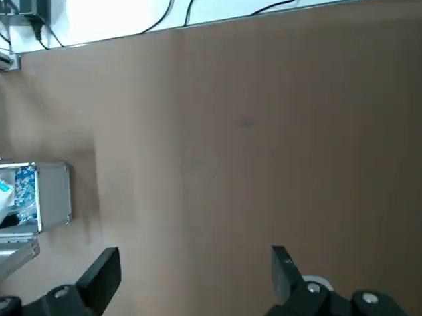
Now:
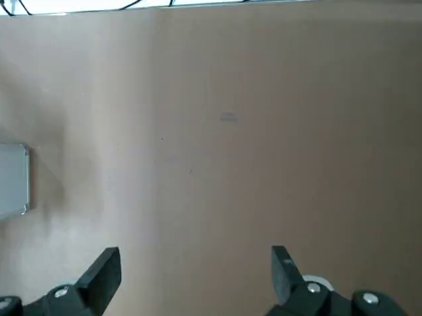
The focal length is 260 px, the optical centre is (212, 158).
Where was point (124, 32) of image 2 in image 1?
[144, 54]
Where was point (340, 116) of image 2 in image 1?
[350, 114]
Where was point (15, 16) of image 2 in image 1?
[50, 49]
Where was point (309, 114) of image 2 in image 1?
[320, 115]
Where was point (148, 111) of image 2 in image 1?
[171, 124]
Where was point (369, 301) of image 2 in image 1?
on the gripper
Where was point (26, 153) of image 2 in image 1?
[66, 169]
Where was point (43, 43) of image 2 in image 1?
[74, 71]
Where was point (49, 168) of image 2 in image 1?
[86, 181]
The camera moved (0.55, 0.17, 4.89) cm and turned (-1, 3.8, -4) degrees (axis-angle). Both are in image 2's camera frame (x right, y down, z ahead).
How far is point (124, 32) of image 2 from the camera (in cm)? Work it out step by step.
In image 1: (144, 54)
Lens distortion: small
Without the rotation = (144, 54) rotated by (1, -3.8, 4) degrees = (133, 41)
Disparity in x = 133 − 124 = 9 px, too small to triangulate
Depth by eye ≈ 59.6 cm
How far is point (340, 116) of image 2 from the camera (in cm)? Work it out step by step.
In image 1: (350, 114)
Lens distortion: small
Without the rotation = (350, 114) rotated by (1, -3.8, 4) degrees = (332, 120)
Disparity in x = 332 − 340 = -8 px, too small to triangulate
Depth by eye ≈ 58.9 cm
